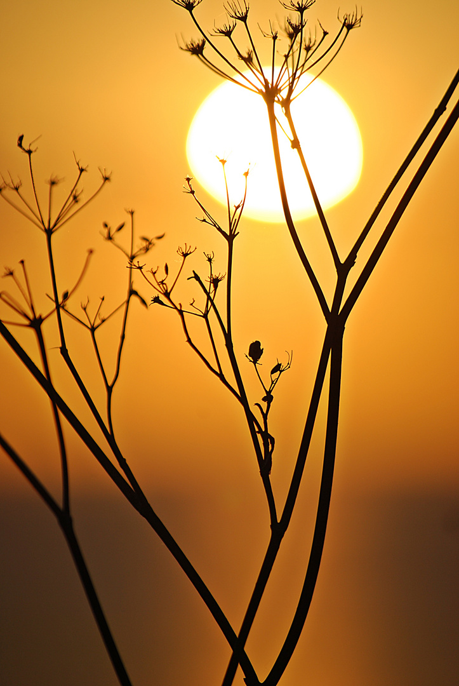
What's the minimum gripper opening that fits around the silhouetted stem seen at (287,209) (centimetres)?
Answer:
0.3 cm
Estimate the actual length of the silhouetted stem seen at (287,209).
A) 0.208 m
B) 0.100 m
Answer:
B)
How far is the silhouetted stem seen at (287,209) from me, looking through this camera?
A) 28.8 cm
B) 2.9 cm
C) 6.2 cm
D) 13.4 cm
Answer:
A)
